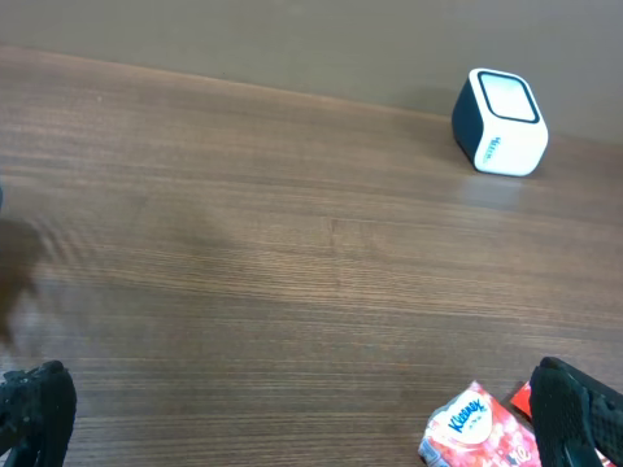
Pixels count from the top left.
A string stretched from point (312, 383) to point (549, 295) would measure 240 mm.
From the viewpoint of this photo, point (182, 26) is 535 mm away.
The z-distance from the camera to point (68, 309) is 269 mm.
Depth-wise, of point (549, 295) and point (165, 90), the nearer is point (549, 295).
